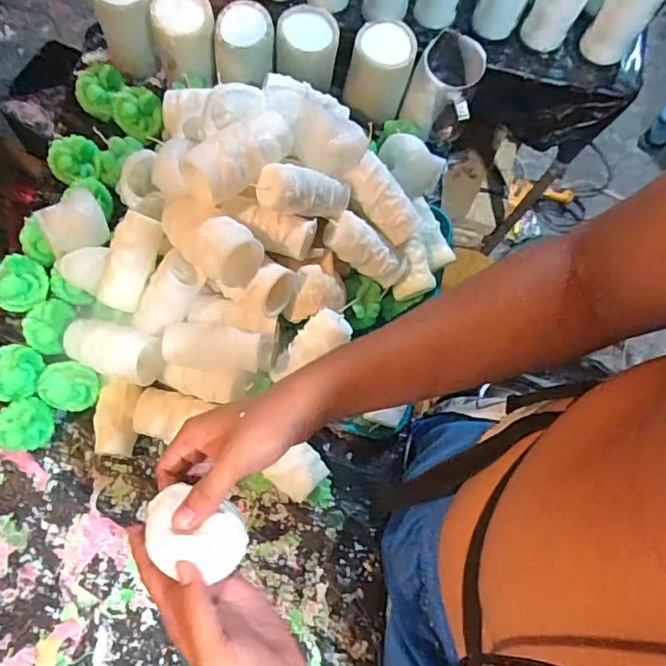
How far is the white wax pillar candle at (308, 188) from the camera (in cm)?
59.4
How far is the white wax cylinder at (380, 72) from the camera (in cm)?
73.3
